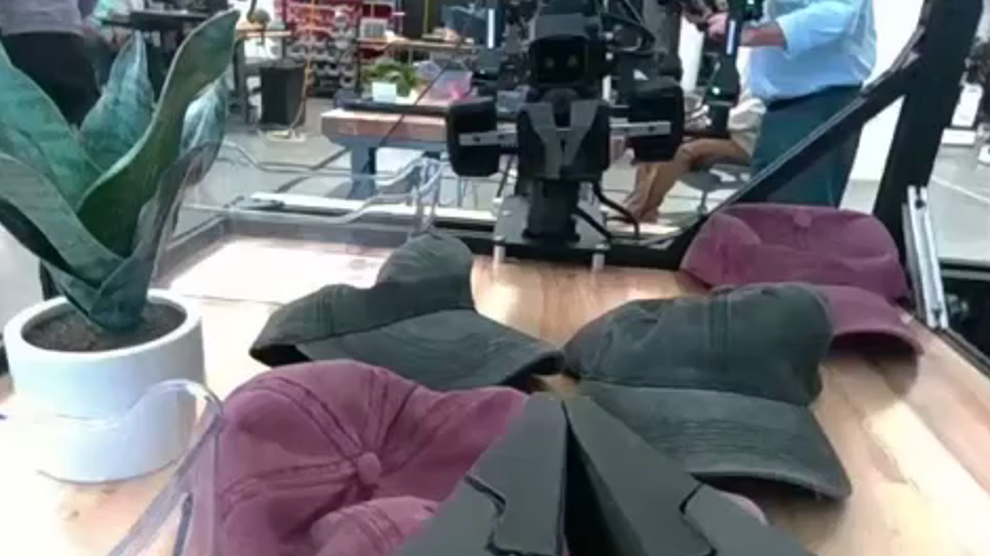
Question: To push the grey hat at x=696, y=367 closer to the button at x=367, y=464, which way in the camera image should the gripper shove it, left or right?
Answer: left

Question: If the grey hat at x=696, y=367 were pushed straight toward the black hat at x=405, y=325, which way would it move from the camera's view, right or left?
Answer: left

